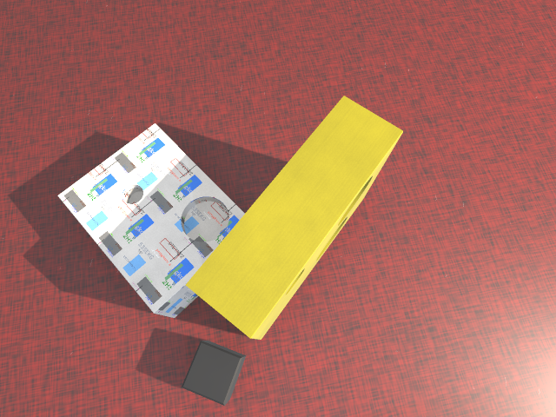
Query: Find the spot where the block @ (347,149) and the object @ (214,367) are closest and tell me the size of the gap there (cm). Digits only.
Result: 1.8
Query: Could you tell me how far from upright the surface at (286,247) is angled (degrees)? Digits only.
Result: 90
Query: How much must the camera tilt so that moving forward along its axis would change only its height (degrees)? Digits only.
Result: 20
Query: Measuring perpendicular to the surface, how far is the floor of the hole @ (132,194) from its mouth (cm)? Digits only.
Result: 1.5
